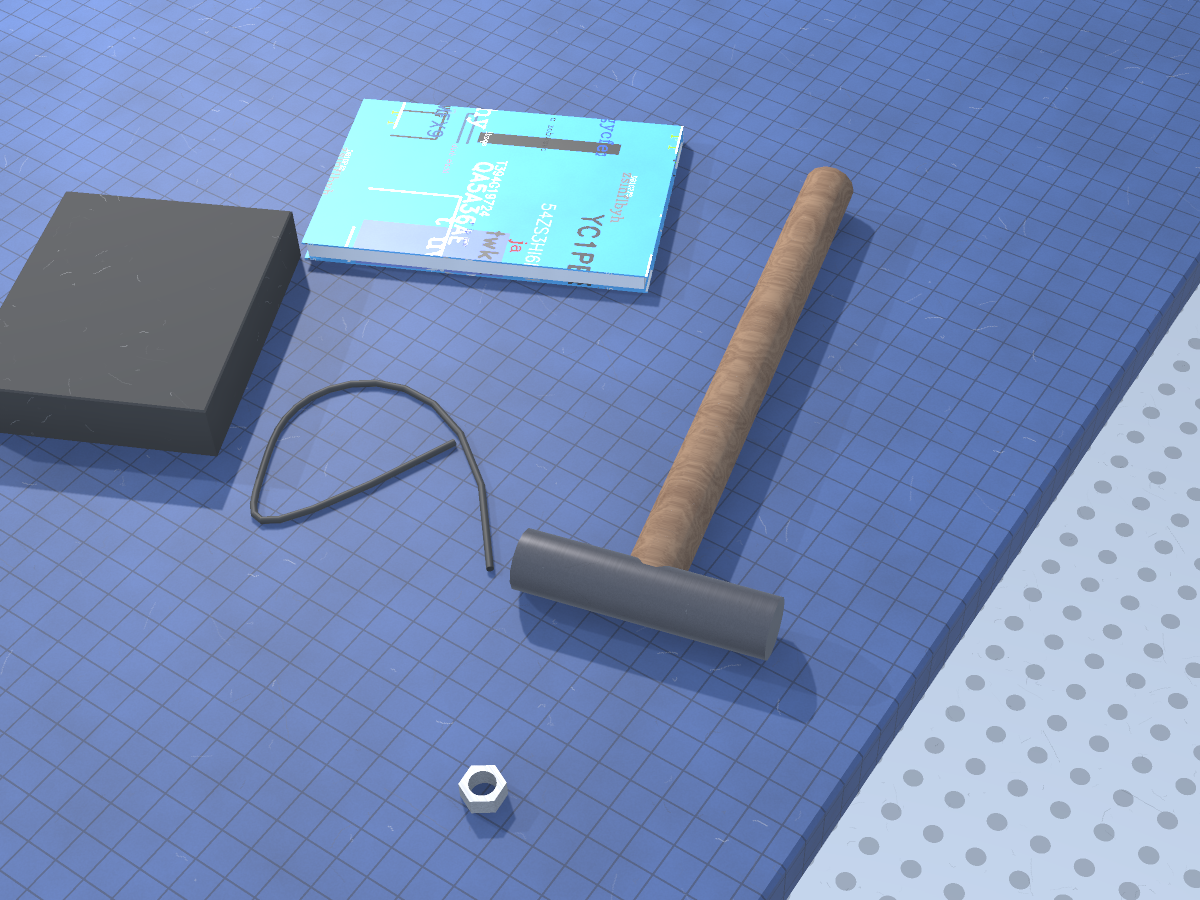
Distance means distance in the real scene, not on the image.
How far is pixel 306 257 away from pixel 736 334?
22.7 cm

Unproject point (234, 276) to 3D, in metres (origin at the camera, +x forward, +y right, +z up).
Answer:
(0.869, -0.172, 0.082)

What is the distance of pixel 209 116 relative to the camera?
1.003 meters

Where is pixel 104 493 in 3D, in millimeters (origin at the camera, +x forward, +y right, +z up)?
(820, -220, -19)

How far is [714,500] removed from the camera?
2.571 feet

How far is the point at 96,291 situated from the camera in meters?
0.865

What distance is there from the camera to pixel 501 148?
3.146ft

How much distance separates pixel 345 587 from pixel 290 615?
2.6 centimetres

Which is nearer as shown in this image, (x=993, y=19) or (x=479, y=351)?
(x=479, y=351)

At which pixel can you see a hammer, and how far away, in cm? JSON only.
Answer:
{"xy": [702, 469], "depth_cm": 78.5}

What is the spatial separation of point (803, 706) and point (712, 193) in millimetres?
318

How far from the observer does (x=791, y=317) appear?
85.5 centimetres

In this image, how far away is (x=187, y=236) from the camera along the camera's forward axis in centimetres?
89.0

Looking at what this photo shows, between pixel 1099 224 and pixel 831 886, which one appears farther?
pixel 831 886

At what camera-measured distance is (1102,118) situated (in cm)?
97.8

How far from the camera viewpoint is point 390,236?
0.914 m

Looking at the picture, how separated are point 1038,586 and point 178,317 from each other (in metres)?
1.056

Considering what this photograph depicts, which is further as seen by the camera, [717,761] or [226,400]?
[226,400]
